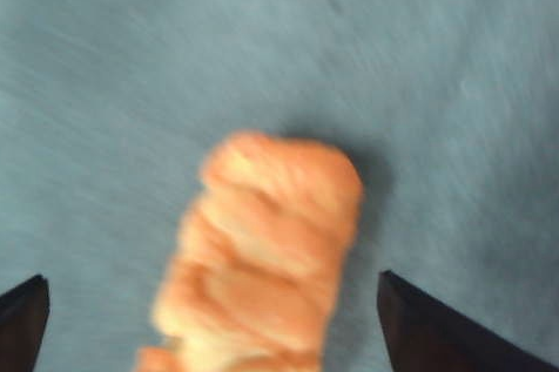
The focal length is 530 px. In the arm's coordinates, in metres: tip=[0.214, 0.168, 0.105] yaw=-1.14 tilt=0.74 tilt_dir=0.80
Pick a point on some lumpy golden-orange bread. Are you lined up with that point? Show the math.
Lumpy golden-orange bread: at (243, 309)
Going straight down, the gripper lands at: (261, 302)
Gap right in the picture ≈ -0.006 m
Gap up in the picture ≈ -0.003 m
Picture right, in the arm's axes = (cos(yaw), sin(yaw)) = (cos(-1.14), sin(-1.14)) = (0.418, -0.909)
Picture up, in the arm's axes = (-sin(yaw), cos(yaw)) = (0.909, 0.418)
Move = gap right × picture right + gap up × picture up = -0.006 × (0.418, -0.909) + (-0.003) × (0.909, 0.418) = (-0.005, 0.004) m
Target = tip + move = (0.214, 0.168) + (-0.005, 0.004) = (0.209, 0.172) m
Distance to move = √((-0.005)² + 0.004²) = 0.006 m
Lined up (within 0.02 m)? 0.006 < 0.02, so yes
